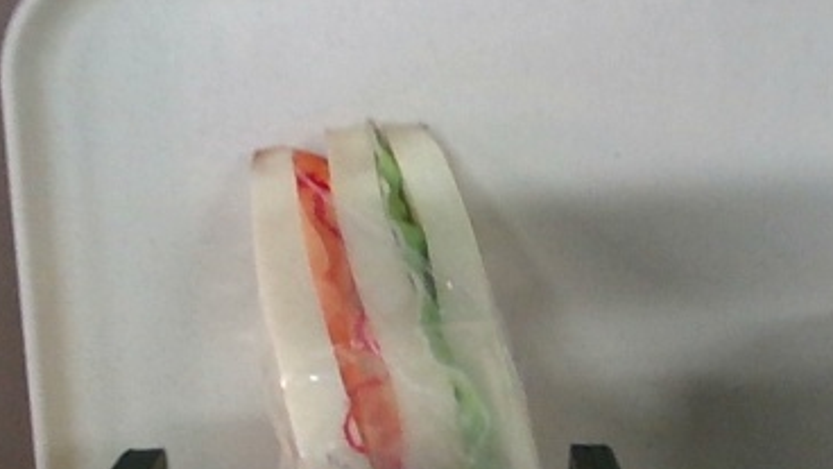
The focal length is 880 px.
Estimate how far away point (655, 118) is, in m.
0.229
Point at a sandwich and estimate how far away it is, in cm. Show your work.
Position in the image: (401, 390)
Edge pixels: (281, 427), (521, 393)
Size in the image = √((521 - 281)² + (427 - 393)²) = 242 px
Physical size ≈ 4.9 cm
Distance from the camera = focal length × physical size / size in the image = 880 × 4.9 / 242 = 17.8 cm
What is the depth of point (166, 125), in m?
0.234
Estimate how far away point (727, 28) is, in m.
0.226
